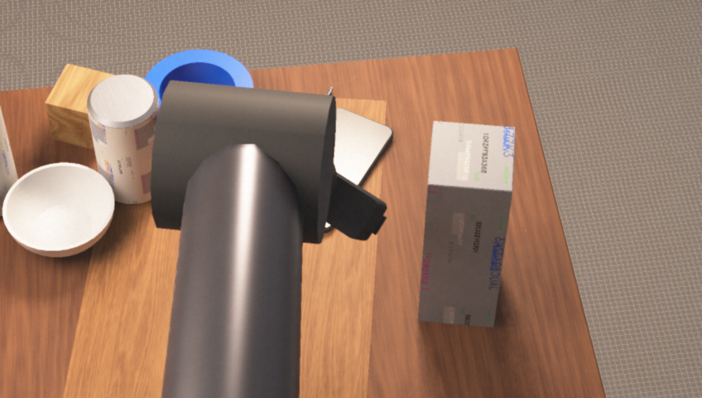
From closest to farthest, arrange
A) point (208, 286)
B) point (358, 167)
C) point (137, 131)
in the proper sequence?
point (208, 286) → point (137, 131) → point (358, 167)

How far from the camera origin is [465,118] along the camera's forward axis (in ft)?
5.361

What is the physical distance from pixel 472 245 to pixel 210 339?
47.9 cm

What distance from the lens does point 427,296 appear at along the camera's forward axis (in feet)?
4.748

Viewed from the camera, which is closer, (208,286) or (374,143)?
(208,286)

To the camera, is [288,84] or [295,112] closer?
[295,112]

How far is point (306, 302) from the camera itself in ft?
4.893

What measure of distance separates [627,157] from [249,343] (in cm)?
196.6

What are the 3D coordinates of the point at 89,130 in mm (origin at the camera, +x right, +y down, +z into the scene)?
(-257, -67, 1581)

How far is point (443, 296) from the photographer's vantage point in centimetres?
144.5

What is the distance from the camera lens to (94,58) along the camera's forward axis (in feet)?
9.710

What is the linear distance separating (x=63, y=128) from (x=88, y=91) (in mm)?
47

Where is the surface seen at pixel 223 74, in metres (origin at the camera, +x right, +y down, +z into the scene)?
(-0.129, -0.125, 1.615)

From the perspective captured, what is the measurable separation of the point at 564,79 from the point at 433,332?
1.537m

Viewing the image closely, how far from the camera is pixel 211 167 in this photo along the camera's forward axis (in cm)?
108.4

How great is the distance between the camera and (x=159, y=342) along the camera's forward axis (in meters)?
1.463

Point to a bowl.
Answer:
[59, 209]

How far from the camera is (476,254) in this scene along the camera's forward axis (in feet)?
4.564
